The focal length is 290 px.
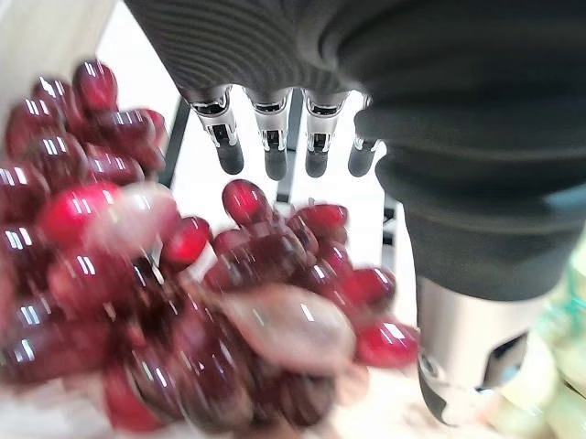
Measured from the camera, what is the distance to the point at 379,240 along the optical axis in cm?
19.1

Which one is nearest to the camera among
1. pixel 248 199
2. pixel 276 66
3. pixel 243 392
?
pixel 276 66

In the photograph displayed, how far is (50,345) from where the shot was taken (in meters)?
0.103

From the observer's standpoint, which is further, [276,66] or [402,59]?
[276,66]

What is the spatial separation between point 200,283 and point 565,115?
0.125m

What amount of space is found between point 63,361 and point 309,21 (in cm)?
13.2

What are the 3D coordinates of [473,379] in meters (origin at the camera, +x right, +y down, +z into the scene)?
(0.044, 0.036, 0.073)

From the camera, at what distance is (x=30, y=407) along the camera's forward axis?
0.116m

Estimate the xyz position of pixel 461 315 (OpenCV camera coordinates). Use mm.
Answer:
(38, 18, 67)

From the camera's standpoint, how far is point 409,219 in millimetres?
64

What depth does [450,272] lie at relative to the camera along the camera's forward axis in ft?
0.197

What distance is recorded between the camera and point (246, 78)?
7.8 cm

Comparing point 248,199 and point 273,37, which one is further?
point 248,199

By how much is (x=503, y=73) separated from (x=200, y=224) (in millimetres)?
136

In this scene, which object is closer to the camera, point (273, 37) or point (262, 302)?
point (273, 37)

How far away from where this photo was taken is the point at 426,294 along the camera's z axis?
0.069 metres

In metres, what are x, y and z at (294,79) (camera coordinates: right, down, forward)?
(-0.001, -0.042, 0.076)

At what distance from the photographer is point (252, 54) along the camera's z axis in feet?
0.221

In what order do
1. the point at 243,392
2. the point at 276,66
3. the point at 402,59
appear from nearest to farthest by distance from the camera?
1. the point at 402,59
2. the point at 276,66
3. the point at 243,392

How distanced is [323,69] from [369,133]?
0.068ft

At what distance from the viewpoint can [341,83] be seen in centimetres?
7.4

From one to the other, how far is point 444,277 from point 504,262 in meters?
0.012

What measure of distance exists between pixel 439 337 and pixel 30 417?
158 mm
